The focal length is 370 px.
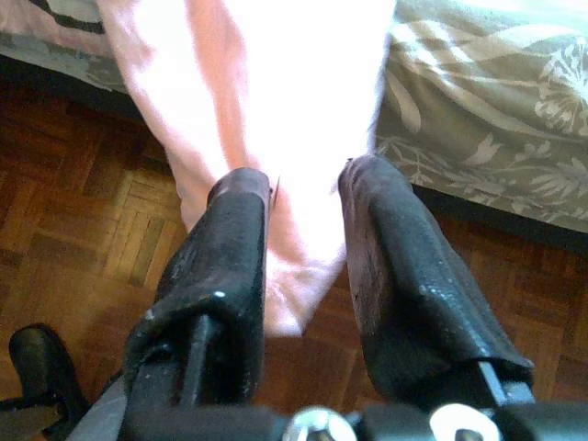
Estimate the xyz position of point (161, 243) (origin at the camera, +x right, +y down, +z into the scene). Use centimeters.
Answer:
(-23.8, 4.6, 67.4)

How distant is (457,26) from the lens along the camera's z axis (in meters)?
0.301

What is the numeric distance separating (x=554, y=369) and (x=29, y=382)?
1.012 metres

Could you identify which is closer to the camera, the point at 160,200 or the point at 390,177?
the point at 390,177

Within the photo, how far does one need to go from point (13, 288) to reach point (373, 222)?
758 millimetres

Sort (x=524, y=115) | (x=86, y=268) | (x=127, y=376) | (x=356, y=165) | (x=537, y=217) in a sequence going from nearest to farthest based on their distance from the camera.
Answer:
(x=127, y=376) → (x=356, y=165) → (x=524, y=115) → (x=537, y=217) → (x=86, y=268)

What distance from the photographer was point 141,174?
0.678 meters

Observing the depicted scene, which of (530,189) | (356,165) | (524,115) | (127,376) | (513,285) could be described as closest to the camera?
(127,376)

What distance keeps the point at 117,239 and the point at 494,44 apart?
63.1 centimetres

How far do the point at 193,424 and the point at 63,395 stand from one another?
722 mm

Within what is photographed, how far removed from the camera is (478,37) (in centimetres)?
30.5

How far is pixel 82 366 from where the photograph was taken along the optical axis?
639 millimetres

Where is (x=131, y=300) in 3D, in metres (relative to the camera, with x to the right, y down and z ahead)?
(-0.285, 0.149, 0.658)

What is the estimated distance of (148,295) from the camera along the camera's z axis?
662 millimetres

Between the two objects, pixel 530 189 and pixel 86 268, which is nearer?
pixel 530 189

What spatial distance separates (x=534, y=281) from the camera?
788 millimetres

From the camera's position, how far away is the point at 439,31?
302mm

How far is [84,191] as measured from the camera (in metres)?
0.661

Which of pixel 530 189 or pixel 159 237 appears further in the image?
pixel 159 237

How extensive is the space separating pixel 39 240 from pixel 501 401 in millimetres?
753

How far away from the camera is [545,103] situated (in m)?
0.331

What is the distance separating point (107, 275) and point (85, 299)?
0.179 ft

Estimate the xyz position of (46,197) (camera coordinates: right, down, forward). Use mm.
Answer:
(-435, -36, 652)
